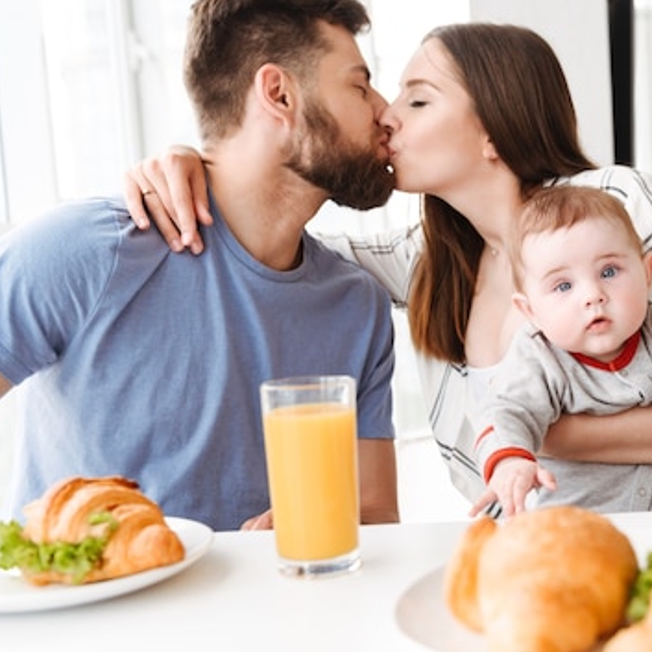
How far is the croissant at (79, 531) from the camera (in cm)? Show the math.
Endpoints: (0, 562), (177, 534)
Real span ~ 16.6 cm
Span in the image = sqrt((177 - 0)**2 + (562 - 534)**2) = 179 px
Focal length ~ 1050 px
Depth = focal length * real span / span in the image = 1050 * 16.6 / 179 = 97.4 cm
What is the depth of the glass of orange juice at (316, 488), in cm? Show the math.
Endpoints: (307, 377), (319, 575)
Real span ~ 18.4 cm
Span in the image = sqrt((319 - 307)**2 + (575 - 377)**2) = 198 px
Depth = focal length * real span / span in the image = 1050 * 18.4 / 198 = 97.6 cm
